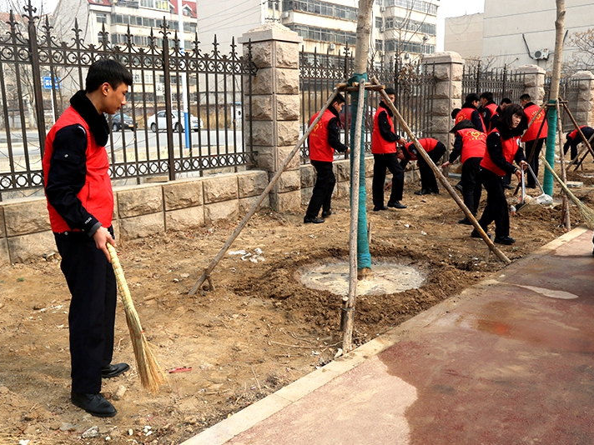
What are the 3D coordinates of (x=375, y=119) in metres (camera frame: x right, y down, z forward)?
(1.36, -1.78, 9.07)

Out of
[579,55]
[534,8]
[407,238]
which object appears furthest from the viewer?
[534,8]

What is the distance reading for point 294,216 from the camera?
28.1 ft

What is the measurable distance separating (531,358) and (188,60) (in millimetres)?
5719

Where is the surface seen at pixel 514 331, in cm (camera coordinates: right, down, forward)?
(175, 88, 423)

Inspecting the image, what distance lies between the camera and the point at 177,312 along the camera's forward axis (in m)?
4.67

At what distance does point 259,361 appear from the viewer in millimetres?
3785

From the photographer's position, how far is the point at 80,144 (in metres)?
2.83

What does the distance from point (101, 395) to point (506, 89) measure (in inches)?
583

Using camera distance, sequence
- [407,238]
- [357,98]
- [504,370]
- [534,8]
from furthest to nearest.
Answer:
[534,8], [407,238], [357,98], [504,370]

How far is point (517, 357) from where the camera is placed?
3.79 metres

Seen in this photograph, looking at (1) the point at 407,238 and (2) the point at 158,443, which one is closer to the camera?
(2) the point at 158,443

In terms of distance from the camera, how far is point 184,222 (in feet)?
24.2

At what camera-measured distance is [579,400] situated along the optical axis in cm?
320

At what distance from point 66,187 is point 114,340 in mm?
1774

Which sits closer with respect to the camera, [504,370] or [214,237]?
[504,370]

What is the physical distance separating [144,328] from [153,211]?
9.51 feet

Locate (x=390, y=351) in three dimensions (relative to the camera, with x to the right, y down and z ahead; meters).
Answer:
(0.69, 0.95, 3.86)

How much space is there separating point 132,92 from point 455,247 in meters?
4.66

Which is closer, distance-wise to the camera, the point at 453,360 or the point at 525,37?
the point at 453,360

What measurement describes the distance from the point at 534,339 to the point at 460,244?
2.92 meters

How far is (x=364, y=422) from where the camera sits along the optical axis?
296cm

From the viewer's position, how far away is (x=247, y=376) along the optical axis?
3.56 metres
